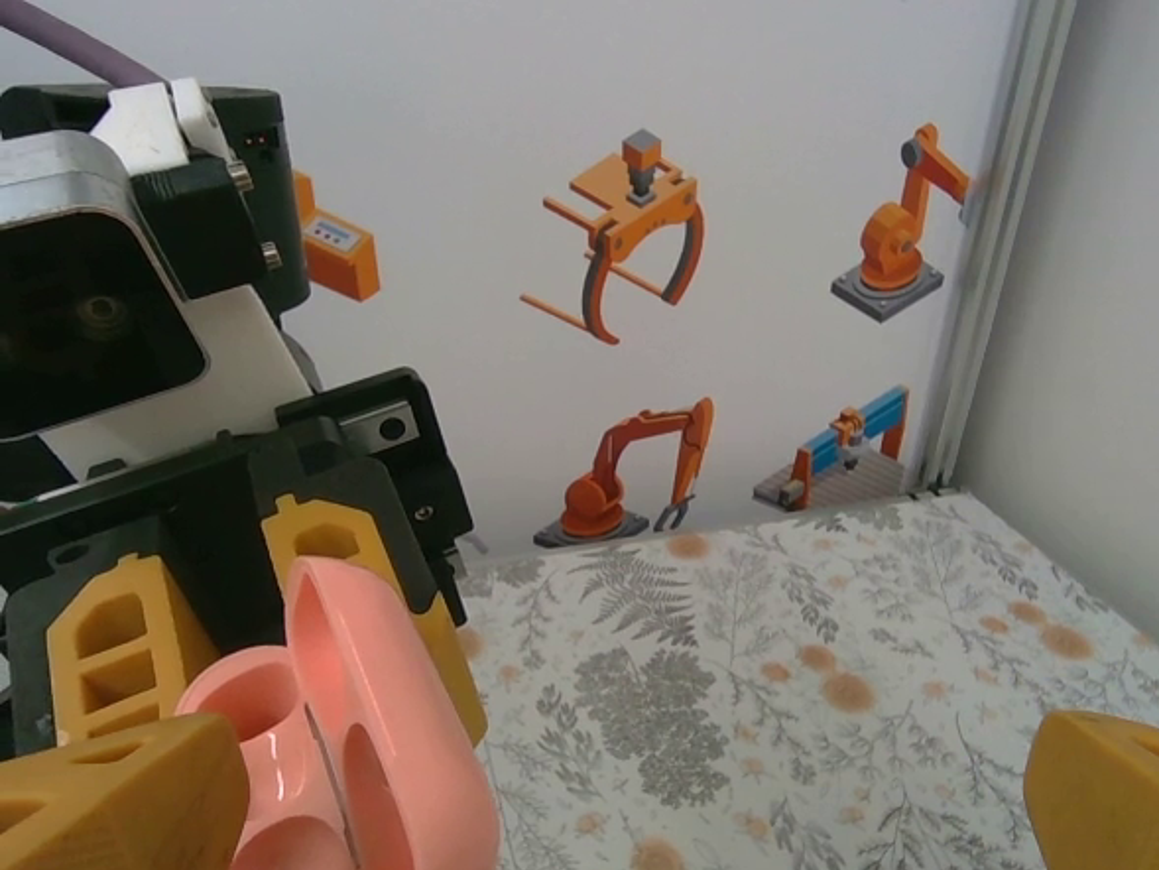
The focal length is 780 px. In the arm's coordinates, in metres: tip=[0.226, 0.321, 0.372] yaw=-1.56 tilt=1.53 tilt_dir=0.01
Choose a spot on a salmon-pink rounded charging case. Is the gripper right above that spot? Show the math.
Salmon-pink rounded charging case: at (368, 841)
Where the gripper would land: below the image
Error right in the image ~ -0.034 m
Error up in the image ~ -0.002 m
Image right, in the arm's axes = (cos(yaw), sin(yaw)) = (cos(-1.56), sin(-1.56)) = (0.011, -1.000)
Image up, in the arm's axes = (-sin(yaw), cos(yaw)) = (1.000, 0.011)
Move = error right * image right + error up * image up = -0.034 * (0.011, -1.000) + (-0.002) * (1.000, 0.011) = (-0.002, 0.034) m
Goal = tip + move = (0.226, 0.321) + (-0.002, 0.034) = (0.224, 0.355) m
Distance to move = sqrt((-0.002)**2 + 0.034**2) = 0.034 m
Lined up (within 0.02 m)? 0.034 >= 0.02, so no
